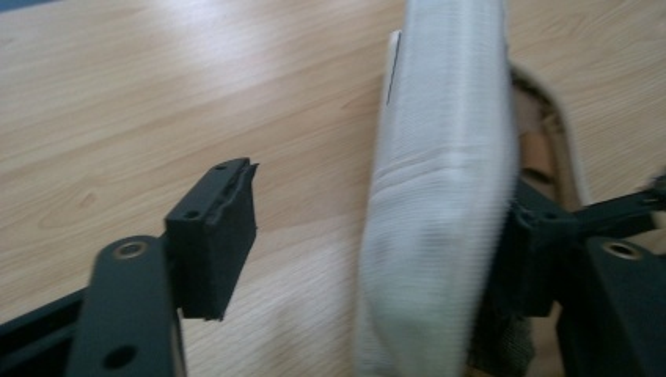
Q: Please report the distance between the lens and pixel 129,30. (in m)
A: 0.26m
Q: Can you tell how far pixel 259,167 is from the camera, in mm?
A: 198mm
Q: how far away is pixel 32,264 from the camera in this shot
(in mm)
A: 164mm
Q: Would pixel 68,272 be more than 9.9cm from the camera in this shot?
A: yep
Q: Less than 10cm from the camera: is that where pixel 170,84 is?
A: nope
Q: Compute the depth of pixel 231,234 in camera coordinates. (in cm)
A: 9cm
